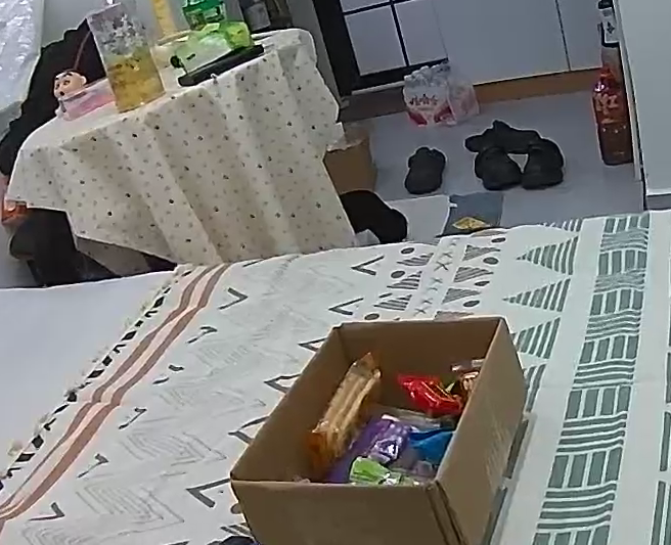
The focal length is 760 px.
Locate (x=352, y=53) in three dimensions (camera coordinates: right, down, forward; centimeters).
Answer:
(5.2, -107.9, 368.8)

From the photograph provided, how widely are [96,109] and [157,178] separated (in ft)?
0.85

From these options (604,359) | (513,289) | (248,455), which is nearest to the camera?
(248,455)

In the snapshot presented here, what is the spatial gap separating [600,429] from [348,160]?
1.95 meters

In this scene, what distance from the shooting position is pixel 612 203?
76.26 inches

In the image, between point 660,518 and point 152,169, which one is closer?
point 660,518

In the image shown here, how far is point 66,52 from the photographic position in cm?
189.9

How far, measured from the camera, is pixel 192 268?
117.5 centimetres

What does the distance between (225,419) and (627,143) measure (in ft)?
5.56

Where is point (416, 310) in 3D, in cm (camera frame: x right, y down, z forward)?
(9.1, 4.2, 85.9)

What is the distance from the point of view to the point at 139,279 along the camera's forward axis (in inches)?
47.54

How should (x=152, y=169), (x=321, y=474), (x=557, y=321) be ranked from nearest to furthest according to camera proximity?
(x=321, y=474) < (x=557, y=321) < (x=152, y=169)

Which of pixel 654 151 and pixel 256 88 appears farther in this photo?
pixel 654 151

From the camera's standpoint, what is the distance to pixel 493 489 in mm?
502

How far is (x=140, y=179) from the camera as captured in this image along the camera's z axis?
119.2cm

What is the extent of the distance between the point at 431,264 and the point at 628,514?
501 millimetres

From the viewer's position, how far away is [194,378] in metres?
0.87

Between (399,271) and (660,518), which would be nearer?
(660,518)

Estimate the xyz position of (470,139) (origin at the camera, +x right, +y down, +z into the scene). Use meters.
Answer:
(0.447, -0.458, 2.563)

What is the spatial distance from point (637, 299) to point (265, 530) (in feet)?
1.42

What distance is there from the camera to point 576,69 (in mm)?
2848

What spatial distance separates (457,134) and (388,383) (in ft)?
7.28

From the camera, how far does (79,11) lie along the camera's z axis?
202.9cm
